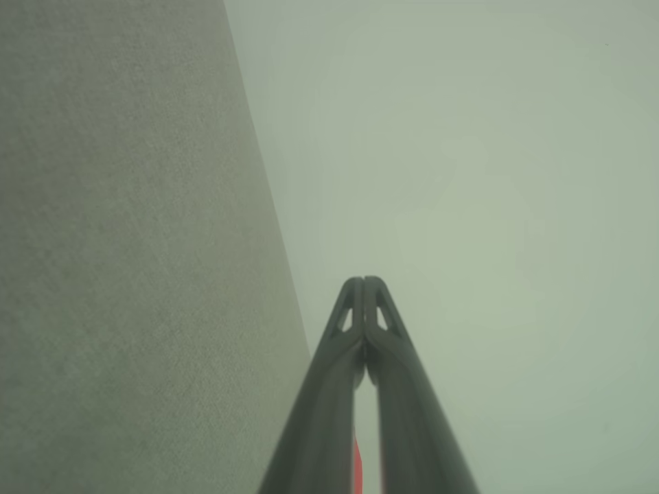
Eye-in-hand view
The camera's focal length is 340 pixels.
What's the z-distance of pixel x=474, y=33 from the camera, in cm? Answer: About 48.8 cm.
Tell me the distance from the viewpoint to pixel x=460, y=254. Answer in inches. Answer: About 24.9 in.
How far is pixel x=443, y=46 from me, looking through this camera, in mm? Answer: About 520 mm.
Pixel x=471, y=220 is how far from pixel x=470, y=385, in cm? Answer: About 35.6 cm.
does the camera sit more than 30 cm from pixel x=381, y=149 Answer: Yep.
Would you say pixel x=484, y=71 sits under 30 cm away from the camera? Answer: Nope.
